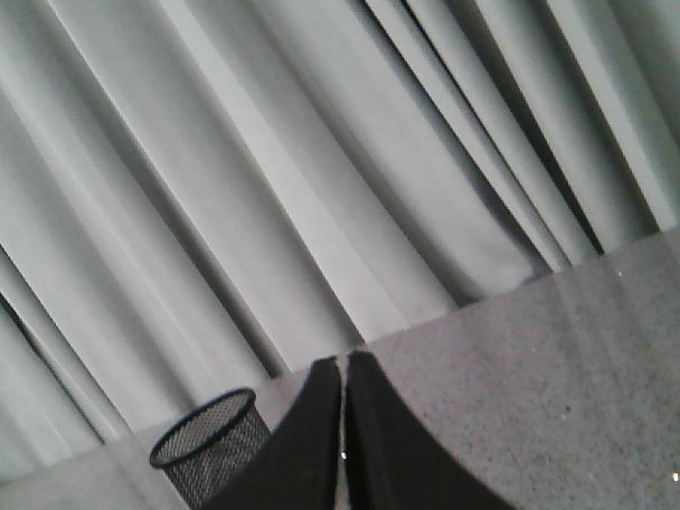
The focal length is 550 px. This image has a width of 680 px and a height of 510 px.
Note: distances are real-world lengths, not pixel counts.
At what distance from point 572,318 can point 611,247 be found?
164 mm

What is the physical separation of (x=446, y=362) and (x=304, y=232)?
0.25 meters

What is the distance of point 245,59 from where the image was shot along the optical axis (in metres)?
0.63

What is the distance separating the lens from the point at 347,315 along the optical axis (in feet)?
2.38

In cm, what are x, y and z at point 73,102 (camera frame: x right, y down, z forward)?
(-34.4, -19.7, 71.3)

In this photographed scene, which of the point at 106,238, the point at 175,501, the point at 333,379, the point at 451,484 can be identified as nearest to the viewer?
the point at 451,484

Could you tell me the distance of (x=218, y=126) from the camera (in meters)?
0.69

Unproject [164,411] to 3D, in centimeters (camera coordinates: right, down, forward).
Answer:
(-26.0, 23.2, 82.4)

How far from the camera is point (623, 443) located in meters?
0.32

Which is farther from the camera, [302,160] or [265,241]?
[265,241]

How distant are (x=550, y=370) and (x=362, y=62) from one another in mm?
392

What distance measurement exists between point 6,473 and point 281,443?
1.14 metres

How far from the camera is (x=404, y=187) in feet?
2.17

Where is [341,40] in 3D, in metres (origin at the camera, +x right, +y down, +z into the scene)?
(0.002, -0.245, 0.625)

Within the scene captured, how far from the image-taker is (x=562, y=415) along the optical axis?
14.58 inches

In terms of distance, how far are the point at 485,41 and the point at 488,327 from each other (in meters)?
0.30

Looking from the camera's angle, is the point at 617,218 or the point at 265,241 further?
the point at 265,241

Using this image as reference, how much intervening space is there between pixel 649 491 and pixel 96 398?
789 millimetres

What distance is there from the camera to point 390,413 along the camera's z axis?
0.285ft

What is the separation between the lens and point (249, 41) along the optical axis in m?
0.63

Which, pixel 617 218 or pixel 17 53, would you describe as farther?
pixel 17 53

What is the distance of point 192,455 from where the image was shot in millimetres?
393

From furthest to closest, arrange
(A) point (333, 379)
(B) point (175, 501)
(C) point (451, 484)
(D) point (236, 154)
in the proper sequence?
1. (D) point (236, 154)
2. (B) point (175, 501)
3. (A) point (333, 379)
4. (C) point (451, 484)
